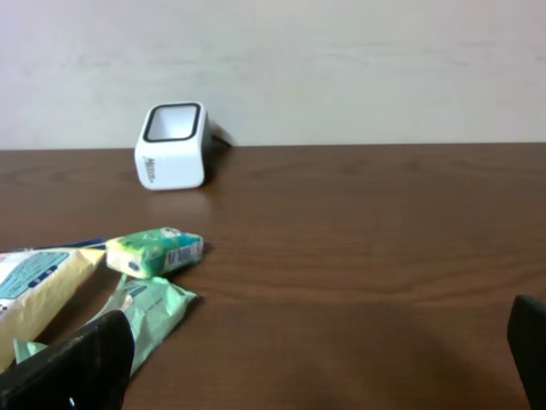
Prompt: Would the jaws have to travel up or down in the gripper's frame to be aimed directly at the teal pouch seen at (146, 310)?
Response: In gripper coordinates, the vertical direction toward the teal pouch seen at (146, 310) is down.

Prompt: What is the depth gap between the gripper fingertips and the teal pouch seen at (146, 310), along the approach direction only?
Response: Depth-wise, along the approach, the teal pouch seen at (146, 310) lies in front of the fingers by 148 millimeters.

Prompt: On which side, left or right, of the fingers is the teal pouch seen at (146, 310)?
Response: In this image, the teal pouch seen at (146, 310) sits on the gripper's left.

